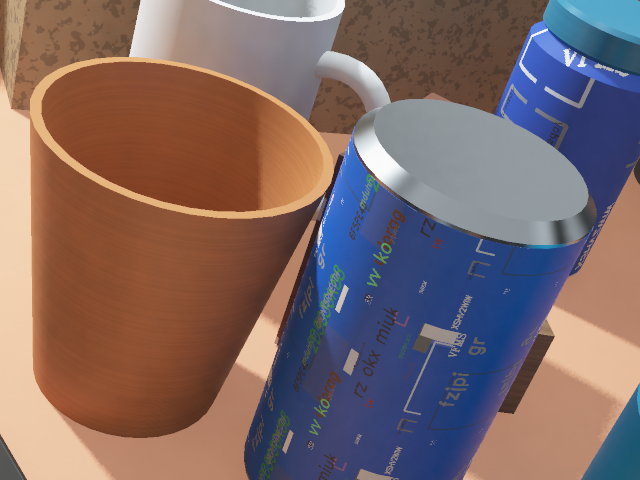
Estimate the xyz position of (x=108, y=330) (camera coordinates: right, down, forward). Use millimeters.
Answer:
(-59, 25, 286)

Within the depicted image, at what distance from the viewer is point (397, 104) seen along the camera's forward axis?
0.899ft

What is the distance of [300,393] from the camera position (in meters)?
0.281

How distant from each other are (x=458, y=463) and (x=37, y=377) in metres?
0.133

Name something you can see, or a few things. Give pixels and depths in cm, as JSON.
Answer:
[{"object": "cup", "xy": [147, 264], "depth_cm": 26.8}]

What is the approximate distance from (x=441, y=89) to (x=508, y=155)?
275mm

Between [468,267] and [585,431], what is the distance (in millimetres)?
169

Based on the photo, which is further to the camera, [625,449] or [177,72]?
[177,72]

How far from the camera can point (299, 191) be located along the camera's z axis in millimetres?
312

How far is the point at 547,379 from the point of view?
40.5 cm

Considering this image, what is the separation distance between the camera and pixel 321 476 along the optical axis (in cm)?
28.5

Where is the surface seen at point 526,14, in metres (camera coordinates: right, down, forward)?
(0.106, -0.115, 0.526)

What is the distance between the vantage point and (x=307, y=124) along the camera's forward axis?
0.316 metres

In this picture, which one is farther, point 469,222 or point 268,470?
point 268,470

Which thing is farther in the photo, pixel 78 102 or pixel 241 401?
pixel 241 401

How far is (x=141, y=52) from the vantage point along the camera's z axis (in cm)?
37.7

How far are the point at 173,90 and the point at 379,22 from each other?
195 mm

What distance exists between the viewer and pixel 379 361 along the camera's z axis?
26.1 centimetres
